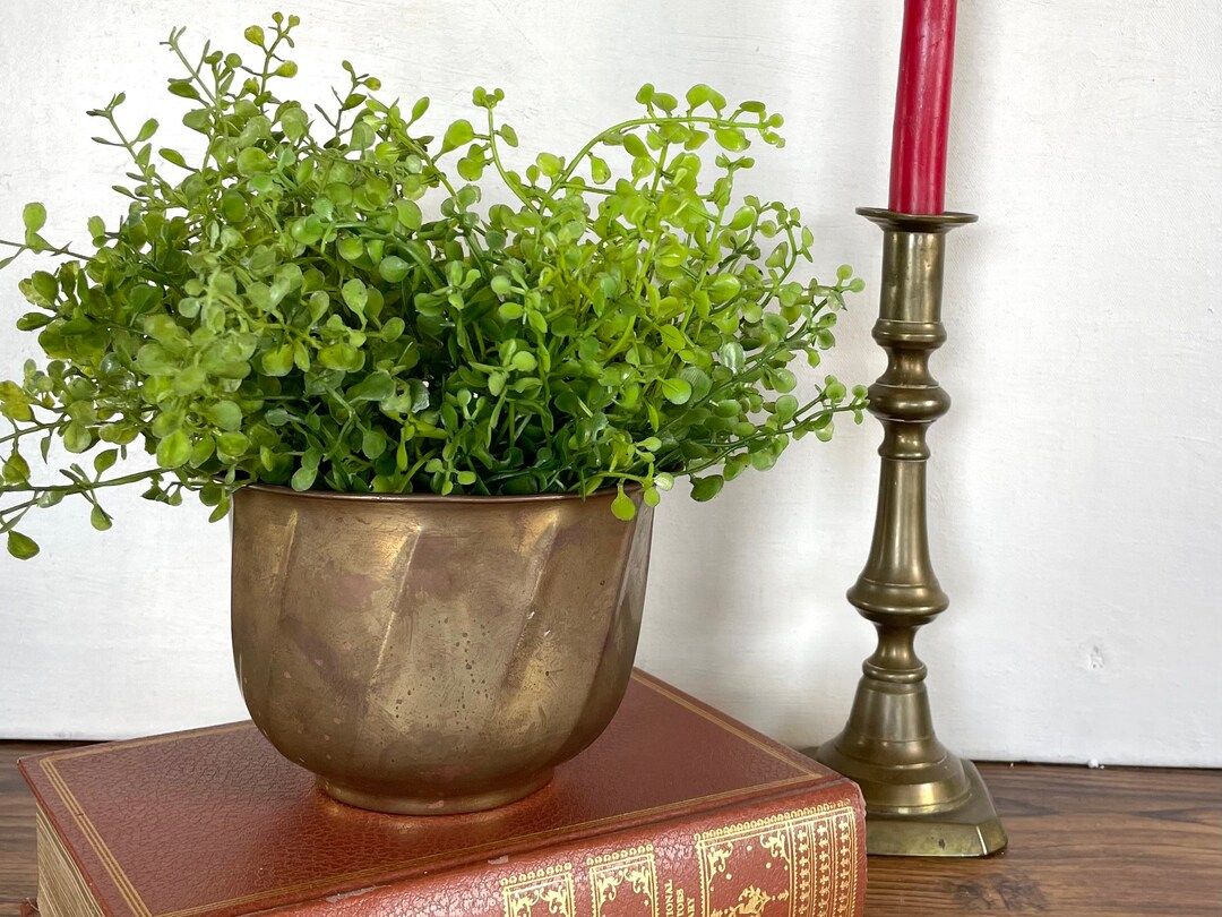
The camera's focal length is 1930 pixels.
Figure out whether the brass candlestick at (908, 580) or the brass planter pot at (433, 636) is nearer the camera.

The brass planter pot.

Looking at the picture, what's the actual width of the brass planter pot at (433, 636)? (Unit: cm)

About 12.4 centimetres.

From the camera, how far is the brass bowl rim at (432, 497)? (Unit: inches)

About 22.4 inches.

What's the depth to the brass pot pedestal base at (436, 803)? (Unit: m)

About 0.625 metres.

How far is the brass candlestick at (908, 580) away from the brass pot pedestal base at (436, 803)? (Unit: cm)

About 24.3 centimetres.

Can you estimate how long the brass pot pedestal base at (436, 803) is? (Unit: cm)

About 7.2 centimetres.

